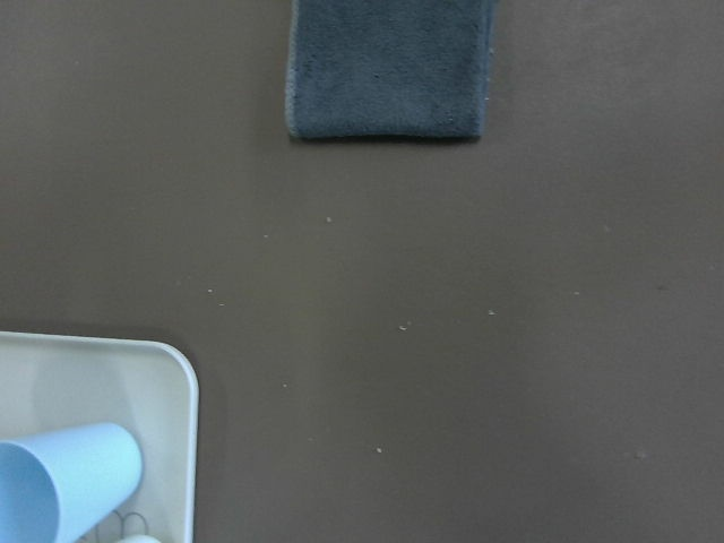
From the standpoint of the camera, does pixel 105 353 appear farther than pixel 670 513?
Yes

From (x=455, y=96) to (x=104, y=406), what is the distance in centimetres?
31.8

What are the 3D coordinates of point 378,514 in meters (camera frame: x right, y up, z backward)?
(0.009, -0.152, -0.325)

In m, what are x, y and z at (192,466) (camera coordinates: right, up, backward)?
(-0.114, -0.132, -0.350)

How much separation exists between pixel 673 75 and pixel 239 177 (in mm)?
269

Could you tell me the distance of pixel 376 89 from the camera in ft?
1.054

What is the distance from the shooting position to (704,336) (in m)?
0.285

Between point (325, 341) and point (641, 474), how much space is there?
19.7 cm

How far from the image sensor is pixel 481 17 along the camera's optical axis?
1.006 feet

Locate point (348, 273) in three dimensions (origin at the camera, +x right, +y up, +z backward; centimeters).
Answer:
(-0.9, -0.2, -33.4)

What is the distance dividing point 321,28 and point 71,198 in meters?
0.221

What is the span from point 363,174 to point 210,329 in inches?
5.78

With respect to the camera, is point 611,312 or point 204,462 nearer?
point 611,312

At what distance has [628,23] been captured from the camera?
299 mm

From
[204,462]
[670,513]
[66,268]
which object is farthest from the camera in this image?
[66,268]

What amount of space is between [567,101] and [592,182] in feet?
0.165

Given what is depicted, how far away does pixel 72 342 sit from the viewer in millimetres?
380

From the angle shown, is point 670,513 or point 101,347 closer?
point 670,513

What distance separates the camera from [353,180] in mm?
335

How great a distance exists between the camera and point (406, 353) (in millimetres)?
323

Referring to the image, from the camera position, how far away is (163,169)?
368 mm

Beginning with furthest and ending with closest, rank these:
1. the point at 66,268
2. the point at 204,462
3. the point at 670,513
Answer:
the point at 66,268
the point at 204,462
the point at 670,513

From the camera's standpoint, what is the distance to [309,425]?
337 mm
